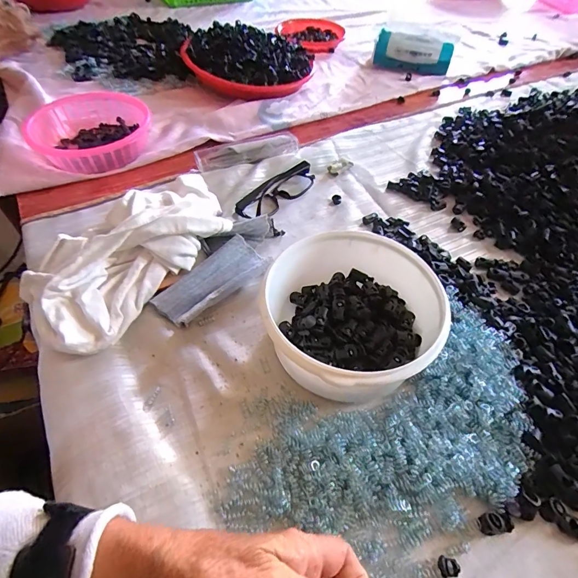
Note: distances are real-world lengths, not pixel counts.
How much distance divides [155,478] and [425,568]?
21.1cm

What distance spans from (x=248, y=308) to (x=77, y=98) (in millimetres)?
568

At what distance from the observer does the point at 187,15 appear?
1226 millimetres

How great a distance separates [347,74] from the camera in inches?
31.44

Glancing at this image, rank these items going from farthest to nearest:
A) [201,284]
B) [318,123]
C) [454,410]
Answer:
[318,123]
[201,284]
[454,410]

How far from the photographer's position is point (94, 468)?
30.2cm

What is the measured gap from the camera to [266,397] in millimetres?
348

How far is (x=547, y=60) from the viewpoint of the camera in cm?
84.7

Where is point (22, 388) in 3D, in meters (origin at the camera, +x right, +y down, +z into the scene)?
(-0.491, 0.184, 0.699)

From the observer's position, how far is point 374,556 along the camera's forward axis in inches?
10.78

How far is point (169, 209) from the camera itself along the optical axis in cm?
41.8

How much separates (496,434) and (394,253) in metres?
0.180

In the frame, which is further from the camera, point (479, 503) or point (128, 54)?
point (128, 54)

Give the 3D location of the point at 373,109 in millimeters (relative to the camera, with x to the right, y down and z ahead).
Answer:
(161, -343, 725)

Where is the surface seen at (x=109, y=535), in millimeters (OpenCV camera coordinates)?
(-104, 143, 220)

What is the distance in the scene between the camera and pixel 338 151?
60.1cm

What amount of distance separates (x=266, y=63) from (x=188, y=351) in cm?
63.2

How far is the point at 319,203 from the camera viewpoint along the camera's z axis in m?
0.529

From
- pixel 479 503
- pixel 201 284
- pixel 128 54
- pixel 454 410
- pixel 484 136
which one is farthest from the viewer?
pixel 128 54

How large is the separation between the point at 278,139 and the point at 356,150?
0.422ft

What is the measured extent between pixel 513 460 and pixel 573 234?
0.982 ft

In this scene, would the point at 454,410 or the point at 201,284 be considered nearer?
the point at 454,410

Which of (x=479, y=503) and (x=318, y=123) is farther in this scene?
(x=318, y=123)
